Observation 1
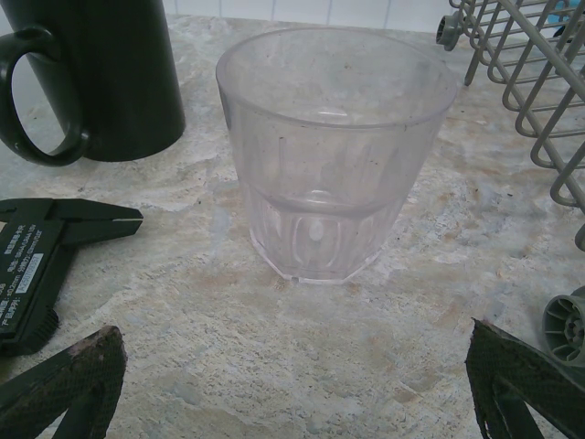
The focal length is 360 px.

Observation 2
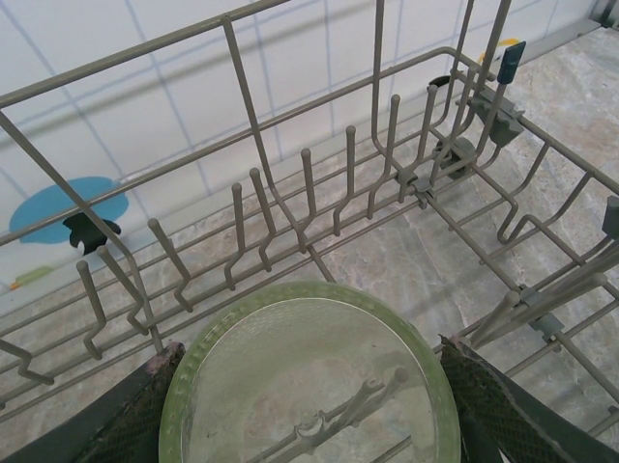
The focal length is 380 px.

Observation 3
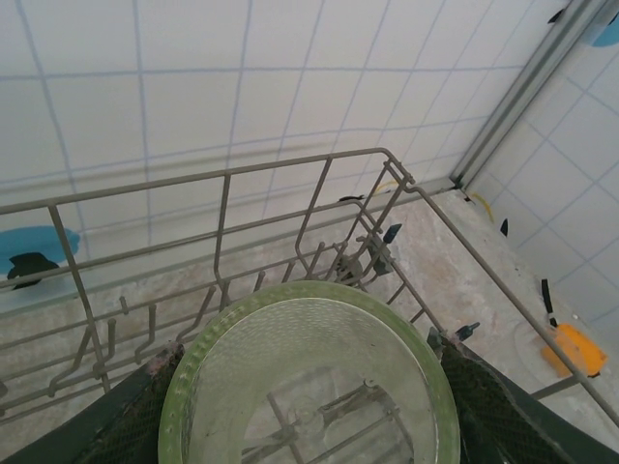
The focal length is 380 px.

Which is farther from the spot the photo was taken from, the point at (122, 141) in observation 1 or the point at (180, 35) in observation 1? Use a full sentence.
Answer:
Measured from the camera, the farther of the point at (122, 141) in observation 1 and the point at (180, 35) in observation 1 is the point at (180, 35) in observation 1.
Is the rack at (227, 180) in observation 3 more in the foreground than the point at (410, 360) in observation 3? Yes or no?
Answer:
No
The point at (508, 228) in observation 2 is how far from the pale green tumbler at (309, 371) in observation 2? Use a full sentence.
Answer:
A string stretched from the pale green tumbler at (309, 371) in observation 2 to the point at (508, 228) in observation 2 would measure 24.4 cm.
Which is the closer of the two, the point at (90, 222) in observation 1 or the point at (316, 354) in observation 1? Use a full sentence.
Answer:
When the point at (90, 222) in observation 1 and the point at (316, 354) in observation 1 are compared by distance to the camera, the closer is the point at (316, 354) in observation 1.
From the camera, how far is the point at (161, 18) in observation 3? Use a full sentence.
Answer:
The point at (161, 18) in observation 3 appears at a camera distance of 25.4 cm.
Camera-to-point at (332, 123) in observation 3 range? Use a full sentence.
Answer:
Measured from the camera, the point at (332, 123) in observation 3 is 41.9 cm away.
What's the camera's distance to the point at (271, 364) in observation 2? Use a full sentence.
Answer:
The depth at the point at (271, 364) in observation 2 is 9.5 cm.
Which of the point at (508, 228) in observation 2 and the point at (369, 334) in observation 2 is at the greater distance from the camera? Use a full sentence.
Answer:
Of the pair the point at (508, 228) in observation 2 and the point at (369, 334) in observation 2, the one farther out is the point at (508, 228) in observation 2.
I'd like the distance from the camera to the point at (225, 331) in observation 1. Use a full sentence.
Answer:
From the lens, the point at (225, 331) in observation 1 is about 15.1 cm away.
